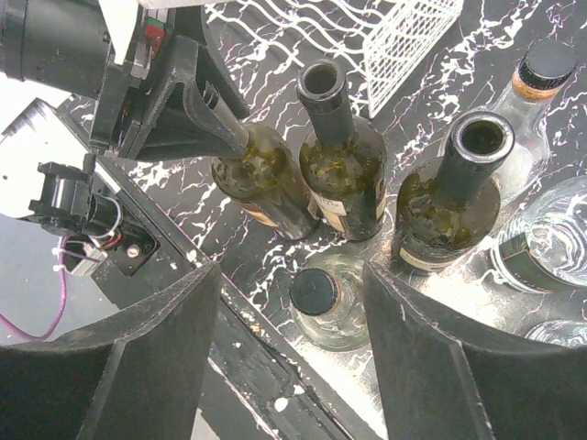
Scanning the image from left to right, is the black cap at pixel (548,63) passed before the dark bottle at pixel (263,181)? no
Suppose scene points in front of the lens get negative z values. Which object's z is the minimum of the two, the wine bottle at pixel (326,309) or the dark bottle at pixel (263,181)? the dark bottle
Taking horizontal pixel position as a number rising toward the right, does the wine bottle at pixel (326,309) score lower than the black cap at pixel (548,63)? yes
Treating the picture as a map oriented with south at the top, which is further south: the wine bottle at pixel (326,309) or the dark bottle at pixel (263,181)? the dark bottle
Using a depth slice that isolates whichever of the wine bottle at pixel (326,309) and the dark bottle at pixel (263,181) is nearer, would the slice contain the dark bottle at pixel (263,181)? no
